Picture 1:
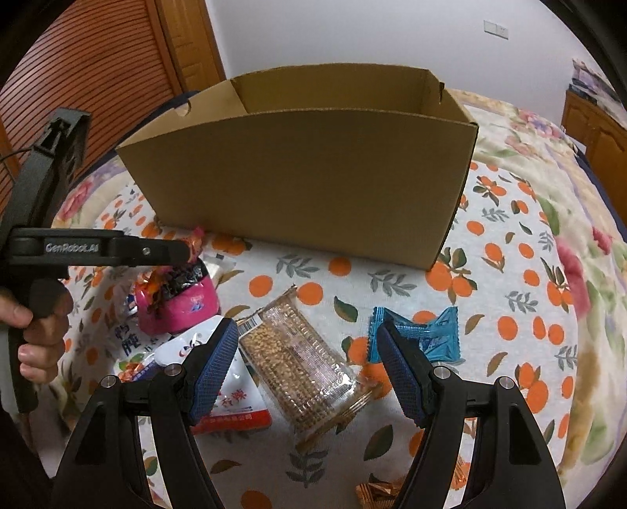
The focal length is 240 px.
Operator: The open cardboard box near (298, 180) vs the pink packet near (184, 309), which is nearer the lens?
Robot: The open cardboard box.
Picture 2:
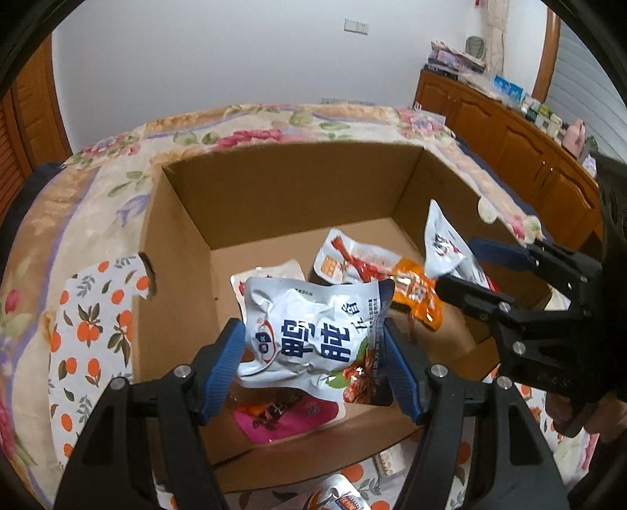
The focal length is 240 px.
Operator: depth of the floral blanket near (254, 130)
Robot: 22.7 inches.
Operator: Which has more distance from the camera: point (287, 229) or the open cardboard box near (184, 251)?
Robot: Point (287, 229).
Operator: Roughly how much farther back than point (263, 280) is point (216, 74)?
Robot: 35.5 inches.
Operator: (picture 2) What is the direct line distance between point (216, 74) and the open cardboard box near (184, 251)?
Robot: 56.6 inches.
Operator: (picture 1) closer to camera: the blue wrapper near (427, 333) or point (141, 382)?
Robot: Point (141, 382).
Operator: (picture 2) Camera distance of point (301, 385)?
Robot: 4.2 inches.
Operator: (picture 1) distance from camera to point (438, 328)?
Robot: 5.3 inches.
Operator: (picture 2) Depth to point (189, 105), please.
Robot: 43.6 inches.
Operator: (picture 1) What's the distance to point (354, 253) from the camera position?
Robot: 7.6 inches.
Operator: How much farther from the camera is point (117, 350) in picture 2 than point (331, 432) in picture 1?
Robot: 2.5 inches.
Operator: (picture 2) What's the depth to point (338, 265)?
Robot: 10.5 inches.
